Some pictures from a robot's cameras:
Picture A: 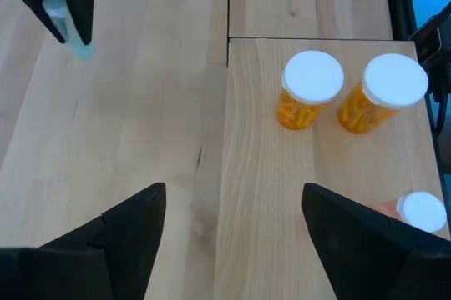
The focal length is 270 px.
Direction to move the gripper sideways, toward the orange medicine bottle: right.
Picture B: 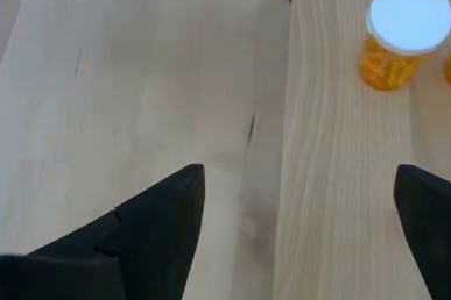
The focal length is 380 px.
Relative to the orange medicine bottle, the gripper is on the left.
